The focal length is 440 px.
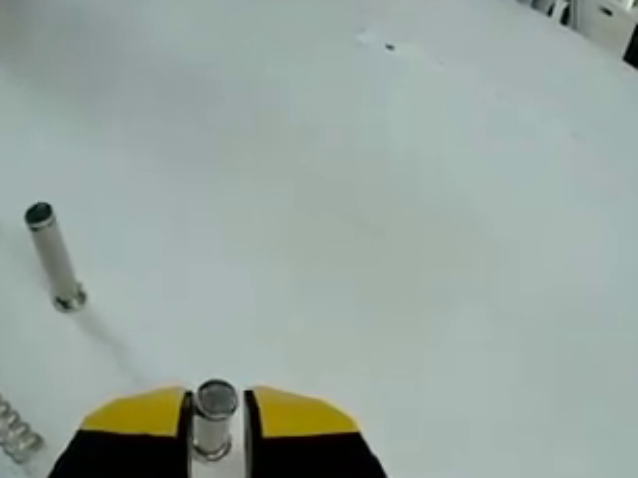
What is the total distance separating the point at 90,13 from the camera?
0.387 metres

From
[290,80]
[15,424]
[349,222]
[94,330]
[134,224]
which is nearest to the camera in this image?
[15,424]

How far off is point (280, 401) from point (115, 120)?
0.789 ft

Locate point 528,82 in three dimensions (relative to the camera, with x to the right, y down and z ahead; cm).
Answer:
(26.8, -17.9, 47.9)

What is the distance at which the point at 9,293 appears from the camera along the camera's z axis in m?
0.169

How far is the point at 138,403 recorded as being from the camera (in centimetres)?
9.4

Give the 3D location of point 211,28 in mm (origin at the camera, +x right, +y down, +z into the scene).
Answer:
(-99, -210, 396)

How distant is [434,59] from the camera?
1.464 feet

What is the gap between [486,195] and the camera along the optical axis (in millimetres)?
299

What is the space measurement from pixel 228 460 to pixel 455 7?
716 mm

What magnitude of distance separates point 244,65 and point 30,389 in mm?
299

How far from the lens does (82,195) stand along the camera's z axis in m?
0.219

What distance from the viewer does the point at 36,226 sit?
0.133 m

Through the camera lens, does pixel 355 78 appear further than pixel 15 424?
Yes

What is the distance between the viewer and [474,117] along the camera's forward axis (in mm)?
375

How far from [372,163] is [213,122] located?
0.111 meters

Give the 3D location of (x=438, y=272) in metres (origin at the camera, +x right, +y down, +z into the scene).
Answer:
(0.067, 0.019, 0.240)

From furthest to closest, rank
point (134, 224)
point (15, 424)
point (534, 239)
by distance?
1. point (534, 239)
2. point (134, 224)
3. point (15, 424)

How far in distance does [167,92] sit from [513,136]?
0.985 ft

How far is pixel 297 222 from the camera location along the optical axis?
24.2 centimetres

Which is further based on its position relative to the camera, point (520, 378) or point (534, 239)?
point (534, 239)

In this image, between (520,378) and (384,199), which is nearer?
(520,378)

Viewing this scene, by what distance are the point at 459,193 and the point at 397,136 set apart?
65mm
